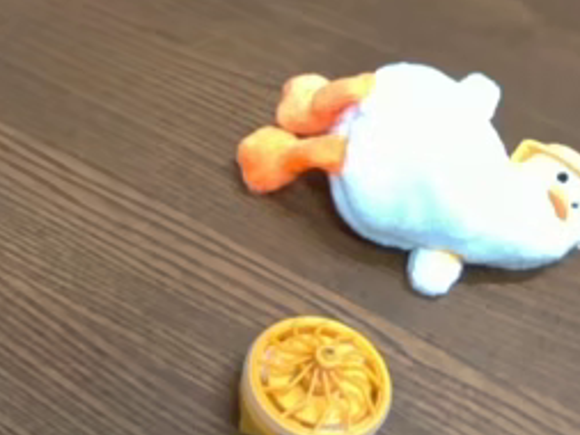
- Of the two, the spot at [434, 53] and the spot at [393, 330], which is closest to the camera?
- the spot at [393, 330]
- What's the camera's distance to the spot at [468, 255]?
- 33 cm
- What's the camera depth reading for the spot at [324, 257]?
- 33 cm
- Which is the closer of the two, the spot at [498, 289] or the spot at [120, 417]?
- the spot at [120, 417]
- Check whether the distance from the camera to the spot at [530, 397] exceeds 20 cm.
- yes
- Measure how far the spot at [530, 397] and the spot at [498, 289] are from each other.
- 6 cm
